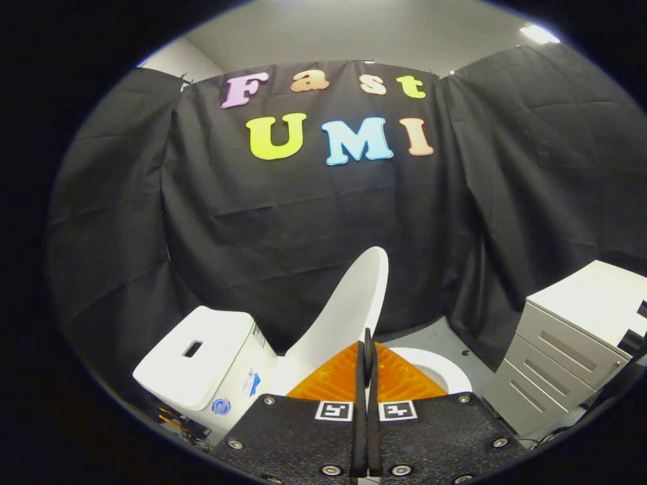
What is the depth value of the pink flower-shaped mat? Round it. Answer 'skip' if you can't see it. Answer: skip
